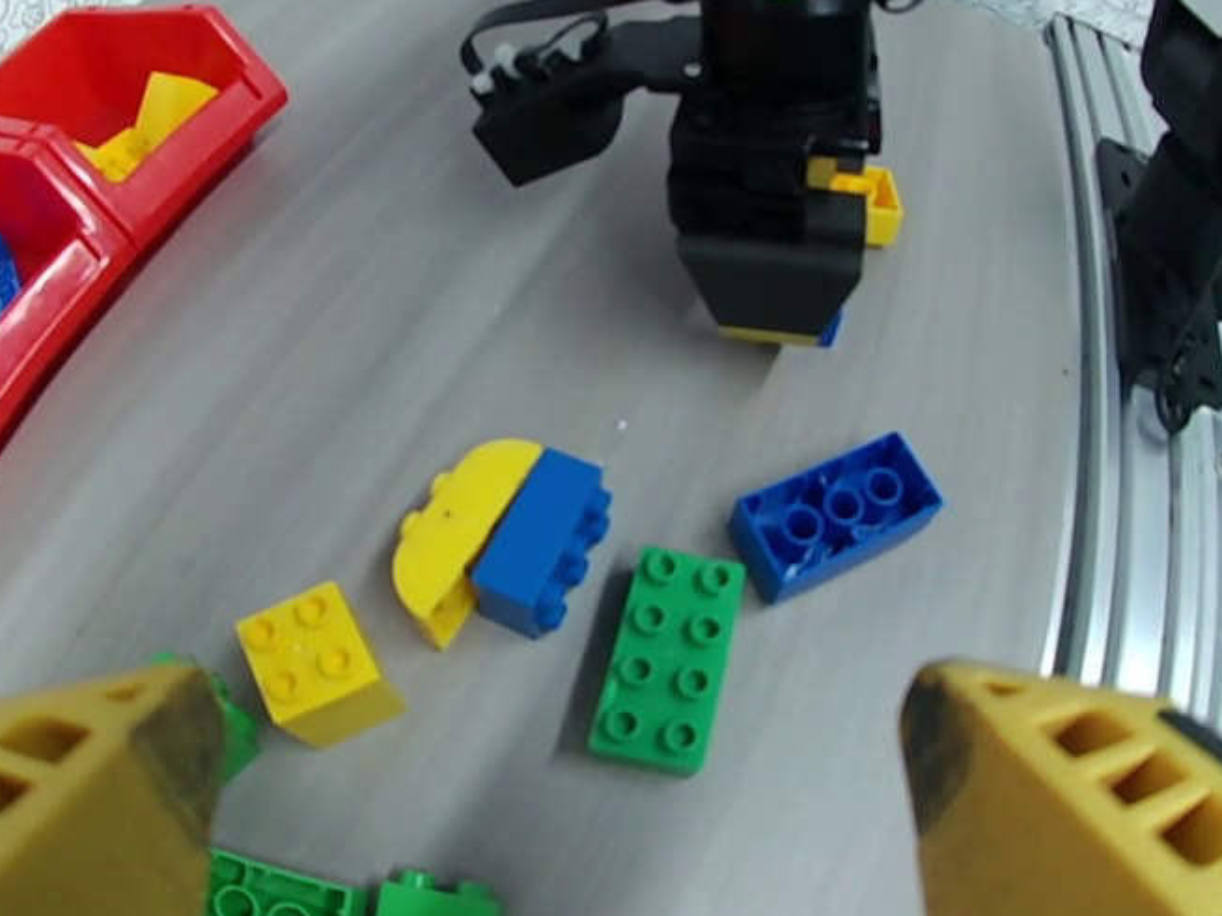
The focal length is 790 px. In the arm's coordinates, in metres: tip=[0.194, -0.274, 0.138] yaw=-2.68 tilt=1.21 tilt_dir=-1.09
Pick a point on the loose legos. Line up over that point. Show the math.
Loose legos: at (666, 655)
Going straight down, the gripper lands at: (571, 827)
Gap right in the image ~ 0.027 m
Gap up in the image ~ 0.047 m
Image right, in the arm's axes = (cos(yaw), sin(yaw)) = (cos(-2.68), sin(-2.68)) = (-0.895, -0.445)
Image up, in the arm's axes = (-sin(yaw), cos(yaw)) = (0.445, -0.895)
Move = gap right * image right + gap up * image up = 0.027 * (-0.895, -0.445) + 0.047 * (0.445, -0.895) = (-0.003, -0.054) m
Target = tip + move = (0.194, -0.274) + (-0.003, -0.054) = (0.191, -0.328) m
Length of the move = sqrt((-0.003)**2 + (-0.054)**2) = 0.054 m
Lined up to begin with (within 0.02 m)? 0.054 >= 0.02, so no
